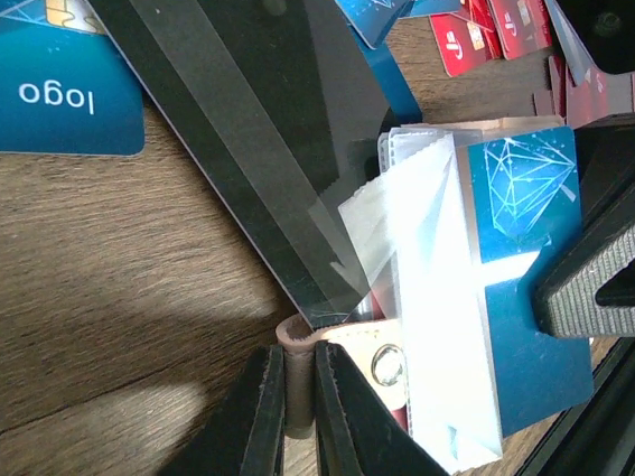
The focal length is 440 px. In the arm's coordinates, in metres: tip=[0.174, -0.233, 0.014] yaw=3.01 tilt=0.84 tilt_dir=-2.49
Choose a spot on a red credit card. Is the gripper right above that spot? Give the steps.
Red credit card: at (467, 45)
Where the gripper would land: (299, 371)
Error right in the image ≈ 0.084 m
Error up in the image ≈ 0.104 m
Image right, in the arm's axes = (cos(yaw), sin(yaw)) = (cos(3.01), sin(3.01)) = (-0.991, 0.131)
Image up, in the arm's axes = (-sin(yaw), cos(yaw)) = (-0.131, -0.991)
Move = error right × image right + error up × image up = 0.084 × (-0.991, 0.131) + 0.104 × (-0.131, -0.991) = (-0.097, -0.092) m
Target = tip + move = (0.174, -0.233) + (-0.097, -0.092) = (0.077, -0.325) m
Distance to move = √((-0.097)² + (-0.092)²) = 0.134 m
Lined up (within 0.02 m)? 0.134 ≥ 0.02, so no
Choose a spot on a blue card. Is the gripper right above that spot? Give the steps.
Blue card: at (35, 83)
Where the gripper would land: (299, 371)
Error right in the image ≈ -0.052 m
Error up in the image ≈ 0.054 m
Image right, in the arm's axes = (cos(yaw), sin(yaw)) = (cos(3.01), sin(3.01)) = (-0.991, 0.131)
Image up, in the arm's axes = (-sin(yaw), cos(yaw)) = (-0.131, -0.991)
Move = error right × image right + error up × image up = -0.052 × (-0.991, 0.131) + 0.054 × (-0.131, -0.991) = (0.044, -0.060) m
Target = tip + move = (0.174, -0.233) + (0.044, -0.060) = (0.218, -0.293) m
Distance to move = √(0.044² + (-0.060)²) = 0.074 m
Lined up (within 0.02 m)? 0.074 ≥ 0.02, so no
